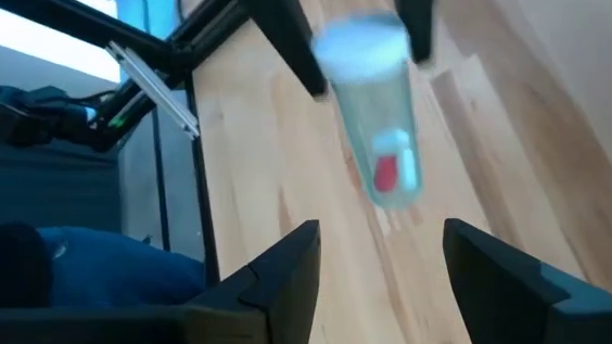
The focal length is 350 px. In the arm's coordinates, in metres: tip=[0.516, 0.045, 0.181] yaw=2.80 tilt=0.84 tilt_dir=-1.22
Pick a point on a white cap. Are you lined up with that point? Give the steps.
White cap: pixel (362, 41)
Going straight down, the gripper lands at: (514, 250)
Error right in the image ~ 0.005 m, after correcting for the viewing angle (in raw pixels, the point is left of the landing spot)
Error up in the image ~ 0.054 m
Image right, in the arm's axes = (cos(yaw), sin(yaw)) = (cos(2.80), sin(2.80)) = (-0.942, 0.335)
Image up, in the arm's axes = (-sin(yaw), cos(yaw)) = (-0.335, -0.942)
Move = error right * image right + error up * image up = 0.005 * (-0.942, 0.335) + 0.054 * (-0.335, -0.942) = (-0.023, -0.049) m
New position = tip + move = (0.516, 0.045) + (-0.023, -0.049) = (0.493, -0.004) m
Distance to move = sqrt((-0.023)**2 + (-0.049)**2) = 0.054 m
Lined up (within 0.02 m)? 0.054 >= 0.02, so no
